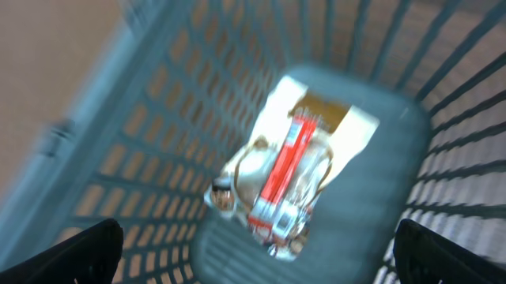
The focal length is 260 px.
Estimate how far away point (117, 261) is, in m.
0.093
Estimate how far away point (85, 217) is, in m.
0.200
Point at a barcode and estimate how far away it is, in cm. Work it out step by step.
Location: (296, 127)
Edge pixels: (288, 144), (297, 122)
Size in pixels = sqrt((297 - 288)^2 + (144 - 122)^2) = 24 px
Actual size ≈ 3.4 cm
Distance = focal length * actual size / size in pixels = 260 * 3.4 / 24 = 36.8 cm
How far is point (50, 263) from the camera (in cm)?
6.4
